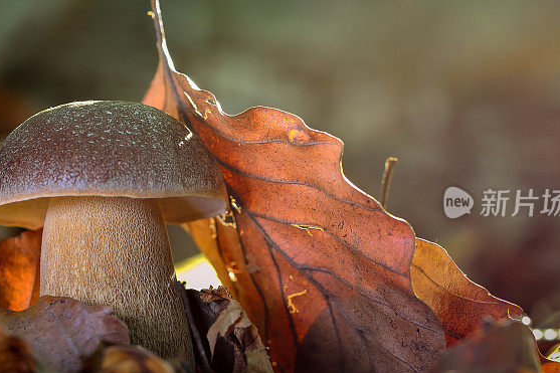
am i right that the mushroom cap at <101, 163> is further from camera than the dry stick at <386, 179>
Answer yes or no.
No
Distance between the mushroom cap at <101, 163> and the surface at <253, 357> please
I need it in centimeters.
About 5.4 cm.
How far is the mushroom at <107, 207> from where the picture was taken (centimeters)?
Depth: 16.0 cm.
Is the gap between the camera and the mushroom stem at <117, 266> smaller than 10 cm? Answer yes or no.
No
